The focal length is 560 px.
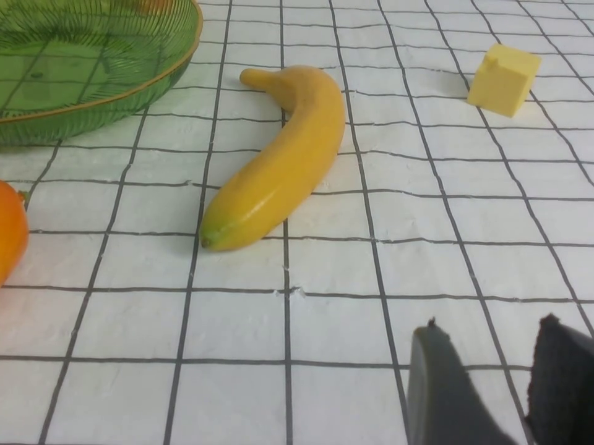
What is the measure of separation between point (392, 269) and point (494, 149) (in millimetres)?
140

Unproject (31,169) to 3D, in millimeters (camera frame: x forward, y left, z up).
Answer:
(339, 162, 33)

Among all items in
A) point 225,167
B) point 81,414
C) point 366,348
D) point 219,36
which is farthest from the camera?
point 219,36

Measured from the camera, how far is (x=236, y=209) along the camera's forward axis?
28.6 centimetres

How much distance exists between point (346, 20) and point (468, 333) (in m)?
0.357

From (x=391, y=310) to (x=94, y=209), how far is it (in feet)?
0.569

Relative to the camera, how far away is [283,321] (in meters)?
0.265

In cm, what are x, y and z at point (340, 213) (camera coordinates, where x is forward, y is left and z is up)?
(32.6, -2.5, 0.5)

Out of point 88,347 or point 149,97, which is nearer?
point 88,347

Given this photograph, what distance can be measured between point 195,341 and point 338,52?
1.025 ft

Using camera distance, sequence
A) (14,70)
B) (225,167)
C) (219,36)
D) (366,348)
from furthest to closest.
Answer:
(219,36) > (14,70) > (225,167) > (366,348)

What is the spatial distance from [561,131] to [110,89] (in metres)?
0.325

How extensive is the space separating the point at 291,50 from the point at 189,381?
12.76 inches

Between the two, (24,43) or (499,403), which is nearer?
(499,403)

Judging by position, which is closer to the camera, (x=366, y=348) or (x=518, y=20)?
(x=366, y=348)

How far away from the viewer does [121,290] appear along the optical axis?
273 millimetres

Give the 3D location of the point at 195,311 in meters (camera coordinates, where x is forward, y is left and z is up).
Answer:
(0.266, 0.049, -0.043)

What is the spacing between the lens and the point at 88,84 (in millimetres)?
418

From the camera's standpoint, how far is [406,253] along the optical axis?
0.305 meters

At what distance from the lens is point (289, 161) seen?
31.0 cm

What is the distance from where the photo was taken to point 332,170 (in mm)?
357

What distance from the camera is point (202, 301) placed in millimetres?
271

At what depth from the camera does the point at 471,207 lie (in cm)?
33.7
